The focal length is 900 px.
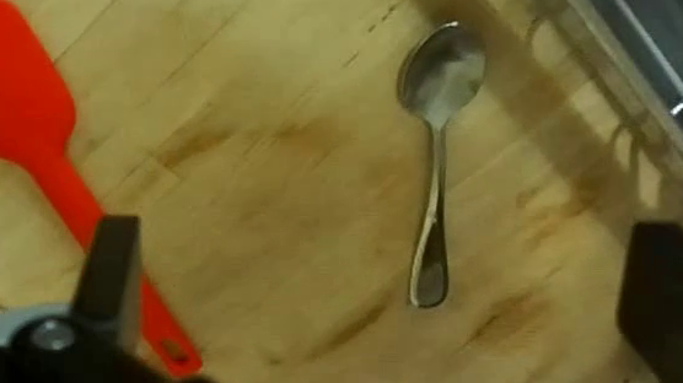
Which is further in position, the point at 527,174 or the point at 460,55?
the point at 527,174

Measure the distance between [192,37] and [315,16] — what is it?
0.195ft

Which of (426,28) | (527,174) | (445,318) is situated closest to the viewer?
(426,28)

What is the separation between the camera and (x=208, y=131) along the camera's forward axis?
453 millimetres

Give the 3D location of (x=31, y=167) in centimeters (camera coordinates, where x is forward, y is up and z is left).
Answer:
(43.5, 1.2, 15.5)

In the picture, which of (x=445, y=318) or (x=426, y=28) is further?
(x=445, y=318)

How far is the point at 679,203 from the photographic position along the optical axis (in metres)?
0.550

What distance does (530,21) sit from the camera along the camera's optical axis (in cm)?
45.8

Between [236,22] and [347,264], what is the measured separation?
16.8cm

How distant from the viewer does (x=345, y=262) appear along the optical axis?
524 millimetres

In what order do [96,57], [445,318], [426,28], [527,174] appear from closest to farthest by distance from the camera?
1. [96,57]
2. [426,28]
3. [527,174]
4. [445,318]

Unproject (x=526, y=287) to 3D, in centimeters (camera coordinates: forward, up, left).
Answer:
(56.5, -5.7, -10.8)

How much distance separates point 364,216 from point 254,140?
0.270 ft

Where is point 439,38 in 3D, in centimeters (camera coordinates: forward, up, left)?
(42.4, 7.1, -4.4)

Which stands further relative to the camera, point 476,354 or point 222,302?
point 476,354

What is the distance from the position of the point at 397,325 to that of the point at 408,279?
0.122 feet

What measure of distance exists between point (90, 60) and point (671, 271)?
1.056 ft

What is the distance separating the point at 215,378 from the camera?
21.86 inches

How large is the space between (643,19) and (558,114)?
0.089 metres

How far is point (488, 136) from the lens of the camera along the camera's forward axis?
0.493 metres

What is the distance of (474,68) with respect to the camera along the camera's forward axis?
17.34 inches

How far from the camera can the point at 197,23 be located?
417mm

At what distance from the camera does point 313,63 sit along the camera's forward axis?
17.48 inches
